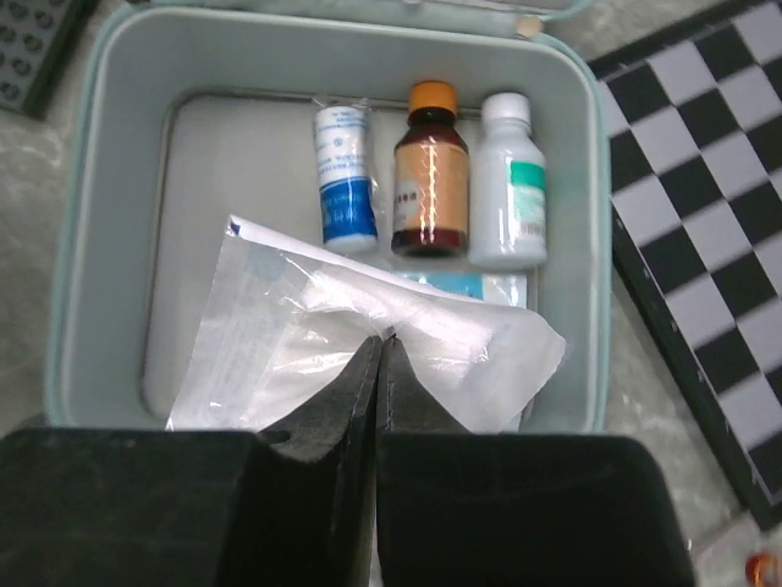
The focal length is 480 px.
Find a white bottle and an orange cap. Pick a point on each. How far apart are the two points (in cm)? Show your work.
White bottle: pixel (508, 165), depth ≈ 27.1 cm
Orange cap: pixel (428, 94), depth ≈ 28.1 cm
Gap across the image ≈ 6.3 cm
Depth gap = 28.1 − 27.1 = 1.0 cm
Total distance = √(gap across the image² + depth gap²) = √(6.3² + 1.0²) = 6.4 cm
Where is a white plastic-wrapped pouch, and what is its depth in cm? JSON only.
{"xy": [291, 308], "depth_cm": 15.0}
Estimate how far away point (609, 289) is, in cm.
23.4
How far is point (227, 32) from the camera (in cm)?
24.4
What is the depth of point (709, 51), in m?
0.321
